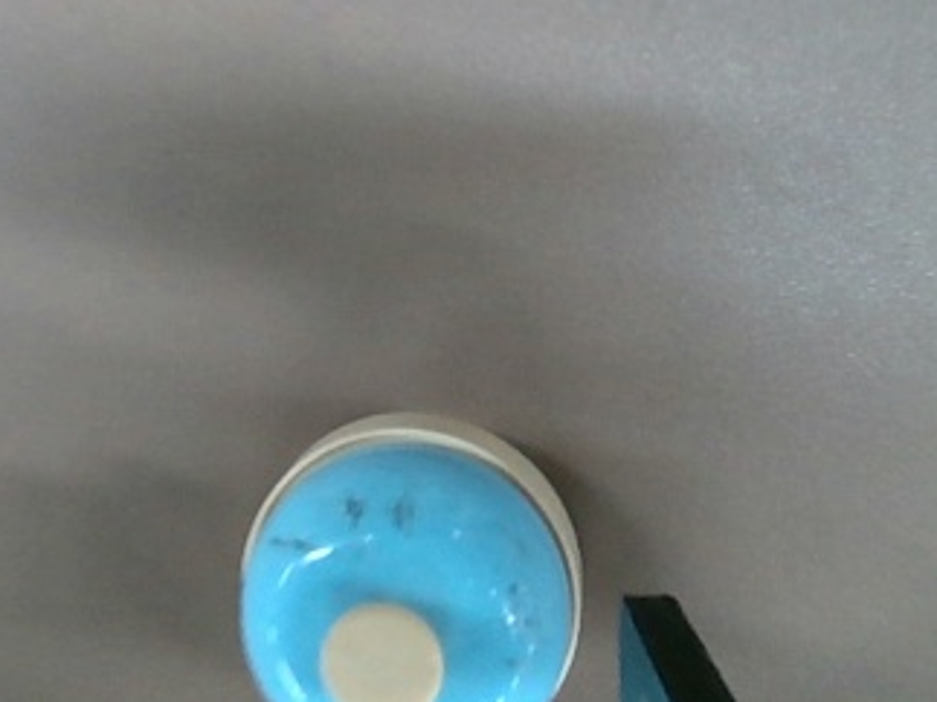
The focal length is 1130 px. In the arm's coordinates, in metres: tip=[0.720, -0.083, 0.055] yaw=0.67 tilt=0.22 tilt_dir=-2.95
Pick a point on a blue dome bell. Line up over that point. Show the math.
Blue dome bell: pixel (407, 636)
Going straight down, the gripper lands at: (320, 574)
Gap right in the image ≈ 0.015 m
Gap up in the image ≈ -0.009 m
Image right, in the arm's axes = (cos(yaw), sin(yaw)) = (cos(0.67), sin(0.67)) = (0.784, 0.621)
Image up, in the arm's axes = (-sin(yaw), cos(yaw)) = (-0.621, 0.784)
Move = gap right × image right + gap up × image up = 0.015 × (0.784, 0.621) + (-0.009) × (-0.621, 0.784) = (0.017, 0.002) m
New position = tip + move = (0.720, -0.083) + (0.017, 0.002) = (0.737, -0.081) m
Length of the move = √(0.017² + 0.002²) = 0.017 m
Lined up already (within 0.02 m)? 0.017 < 0.02, so yes
